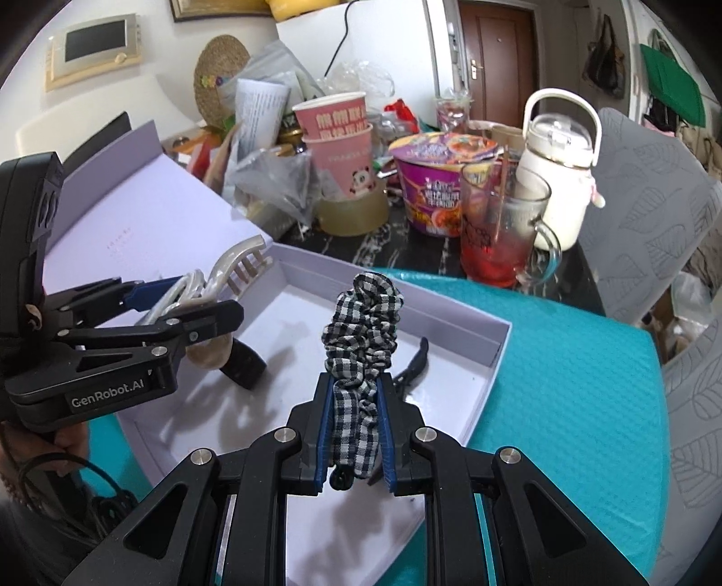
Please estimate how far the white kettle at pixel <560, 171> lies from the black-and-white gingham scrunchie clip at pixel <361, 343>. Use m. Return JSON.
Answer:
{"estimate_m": 0.273}
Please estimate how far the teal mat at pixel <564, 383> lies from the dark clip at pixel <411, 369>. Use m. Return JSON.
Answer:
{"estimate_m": 0.128}
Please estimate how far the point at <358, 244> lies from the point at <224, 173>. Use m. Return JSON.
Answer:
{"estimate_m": 0.201}
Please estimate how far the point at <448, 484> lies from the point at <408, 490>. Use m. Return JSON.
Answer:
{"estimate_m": 0.014}
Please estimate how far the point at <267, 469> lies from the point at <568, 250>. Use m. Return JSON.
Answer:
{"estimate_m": 0.389}
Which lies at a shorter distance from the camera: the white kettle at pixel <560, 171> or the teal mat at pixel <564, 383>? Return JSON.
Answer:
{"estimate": "teal mat"}
